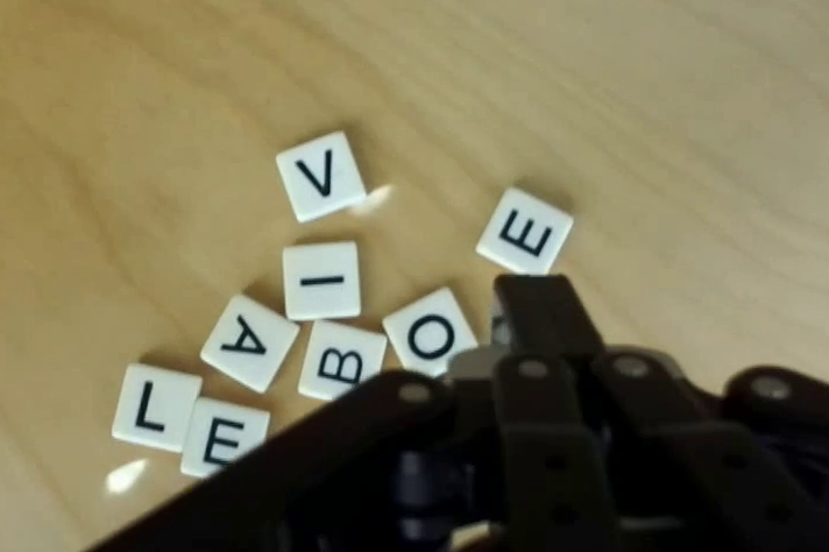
How wide is the white tile at (252,337) where the fingers would close on it in centimetres? Answer in JSON.
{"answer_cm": 1.9}
what is distance of the white tile at (252,337) to the camera
In centimetres, please. Answer in JSON.
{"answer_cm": 21.1}
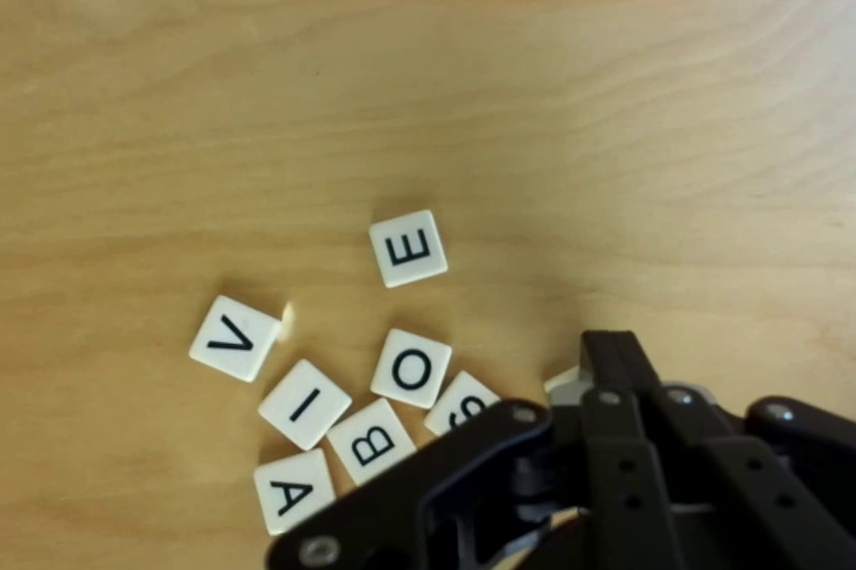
what is distance of the white tile at (304,405) to the camera
In centimetres, please. Answer in JSON.
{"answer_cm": 16.6}
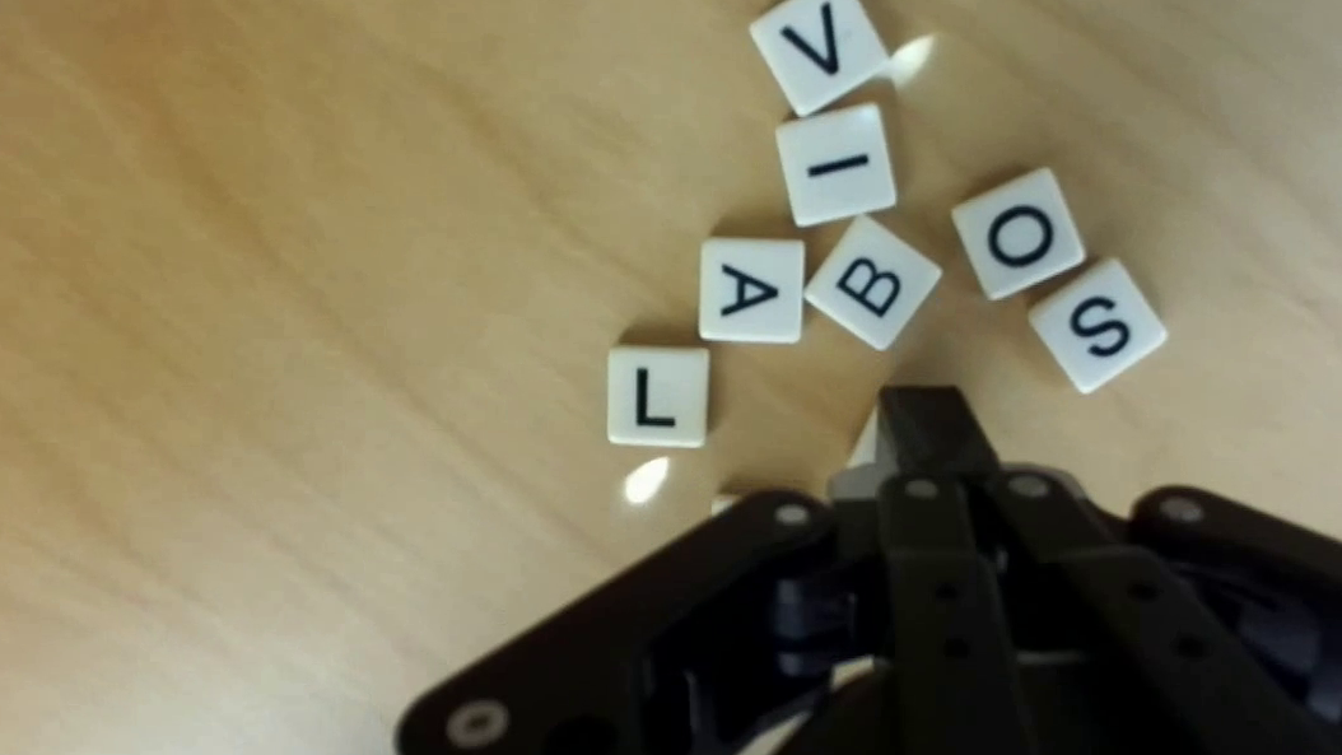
what is distance of the white tile at (1015,224) to the camera
In centimetres, please. Answer in JSON.
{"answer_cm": 16.6}
